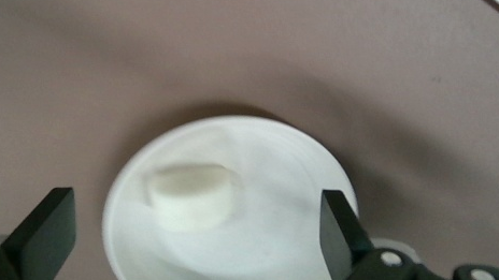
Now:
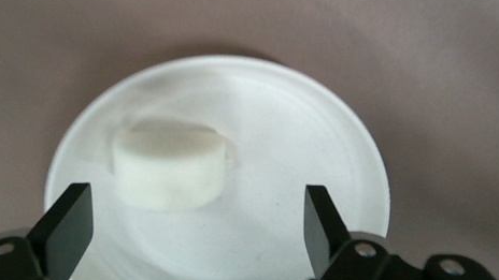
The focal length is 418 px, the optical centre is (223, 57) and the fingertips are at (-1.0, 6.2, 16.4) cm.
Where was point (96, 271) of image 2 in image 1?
out of view
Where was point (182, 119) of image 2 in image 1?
[196, 161]
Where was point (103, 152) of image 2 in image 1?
[141, 192]
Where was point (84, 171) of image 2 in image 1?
[129, 208]
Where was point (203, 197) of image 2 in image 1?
[219, 215]
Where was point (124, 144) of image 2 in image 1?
[156, 184]
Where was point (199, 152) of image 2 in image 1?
[212, 185]
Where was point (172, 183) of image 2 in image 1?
[195, 209]
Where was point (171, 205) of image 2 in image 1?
[196, 224]
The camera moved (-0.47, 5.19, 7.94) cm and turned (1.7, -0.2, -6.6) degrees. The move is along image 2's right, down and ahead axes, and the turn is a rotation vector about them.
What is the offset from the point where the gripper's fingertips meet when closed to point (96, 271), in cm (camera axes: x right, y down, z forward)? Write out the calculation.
In image 1: out of view, so can't triangulate
Depth by eye ~ 25.0 cm
Right of the camera ~ -7.7 cm
Down from the camera ~ 13.0 cm
From the fingertips = (right, down, depth) - fingertips = (-7.7, 13.0, 25.0) - (-1.0, 6.2, 16.4) = (-6.7, 6.8, 8.6) cm
Between the fingers? no
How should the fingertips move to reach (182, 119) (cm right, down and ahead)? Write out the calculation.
In image 1: (196, 161)
Lens distortion: small
Corrected for the turn = (196, 161) rotated by (-1.7, 0.2, 6.6) degrees = (185, 170)
Disparity in y = 170 - 119 = 51 px
Pixels from centre = 170 - 57 = 113 px
Depth = (focal length * move down - pixels from centre * move ahead) / disparity = (418 * 5.19 - 113 * 7.94) / 51 = (2169.42 - 897.22) / 51 = 1272.2 / 51 = 24.9 cm
Right of the camera = (x - centre x) * depth / focal length = (182 - 223) * 24.9 / 418 = -2.4 cm
Down from the camera = (y - centre y) * depth / focal length = (119 - 57) * 24.9 / 418 = 3.7 cm
From the fingertips = (right, down, depth) - fingertips = (-2.4, 3.7, 24.9) - (-1.0, 6.2, 16.4) = (-1.4, -2.5, 8.5) cm
Between the fingers? no
